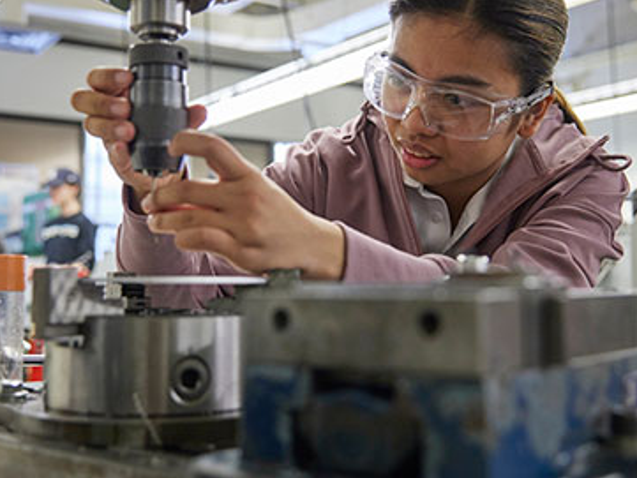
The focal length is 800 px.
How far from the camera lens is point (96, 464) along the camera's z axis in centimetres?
56

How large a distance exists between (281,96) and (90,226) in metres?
1.96

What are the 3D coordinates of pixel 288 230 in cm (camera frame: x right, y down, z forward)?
(-3, -1, 77)

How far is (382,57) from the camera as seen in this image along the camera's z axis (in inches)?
49.1

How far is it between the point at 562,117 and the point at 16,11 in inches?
179

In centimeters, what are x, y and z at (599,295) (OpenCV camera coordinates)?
(20, 4, 59)

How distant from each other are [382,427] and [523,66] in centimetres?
87

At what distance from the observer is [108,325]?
2.06 ft

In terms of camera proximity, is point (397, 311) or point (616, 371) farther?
point (616, 371)

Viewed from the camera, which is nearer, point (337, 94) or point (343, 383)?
point (343, 383)

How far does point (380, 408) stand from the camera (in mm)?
460

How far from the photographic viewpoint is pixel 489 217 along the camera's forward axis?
1213 mm

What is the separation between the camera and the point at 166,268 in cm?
106

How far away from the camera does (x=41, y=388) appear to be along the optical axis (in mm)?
831

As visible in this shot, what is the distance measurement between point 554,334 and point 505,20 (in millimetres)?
797

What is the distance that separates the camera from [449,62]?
1.13 metres

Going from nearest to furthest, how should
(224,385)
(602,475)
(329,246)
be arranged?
(602,475) → (224,385) → (329,246)

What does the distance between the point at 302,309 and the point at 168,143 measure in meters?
0.32

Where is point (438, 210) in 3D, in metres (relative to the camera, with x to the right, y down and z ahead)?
(0.19, -0.05, 1.30)

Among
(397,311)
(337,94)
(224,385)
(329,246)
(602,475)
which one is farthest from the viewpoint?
(337,94)

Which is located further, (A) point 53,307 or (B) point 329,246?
(B) point 329,246

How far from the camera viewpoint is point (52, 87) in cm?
705

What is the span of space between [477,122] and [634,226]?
139 centimetres
